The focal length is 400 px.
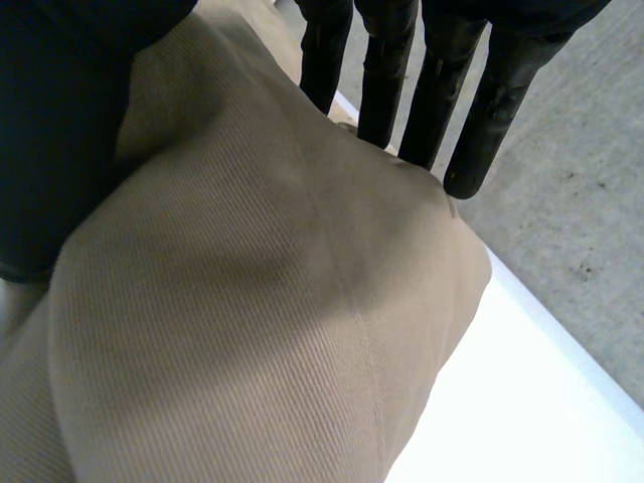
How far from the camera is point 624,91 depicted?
52.5 cm

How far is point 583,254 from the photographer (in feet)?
1.805

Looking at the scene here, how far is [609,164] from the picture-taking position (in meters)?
0.534

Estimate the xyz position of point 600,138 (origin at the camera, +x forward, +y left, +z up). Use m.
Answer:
(0.540, -0.387, 0.138)

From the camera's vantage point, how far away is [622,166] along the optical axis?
1.726 feet

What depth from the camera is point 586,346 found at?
1.793ft

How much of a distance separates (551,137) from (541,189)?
77 millimetres

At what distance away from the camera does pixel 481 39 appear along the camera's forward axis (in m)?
0.624

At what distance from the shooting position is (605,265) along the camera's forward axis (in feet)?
1.759

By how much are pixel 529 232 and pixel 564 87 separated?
21.4 centimetres

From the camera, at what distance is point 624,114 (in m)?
0.525

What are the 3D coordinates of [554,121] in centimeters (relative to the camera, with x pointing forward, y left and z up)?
(56.9, -34.3, 17.0)

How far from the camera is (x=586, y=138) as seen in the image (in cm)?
54.8

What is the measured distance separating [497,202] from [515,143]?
93 millimetres

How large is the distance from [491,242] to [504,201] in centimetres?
6.5

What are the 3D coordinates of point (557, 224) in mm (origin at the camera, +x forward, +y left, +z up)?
(567, -345, 19)

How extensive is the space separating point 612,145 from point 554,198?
96 millimetres

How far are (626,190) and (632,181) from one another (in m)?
0.013
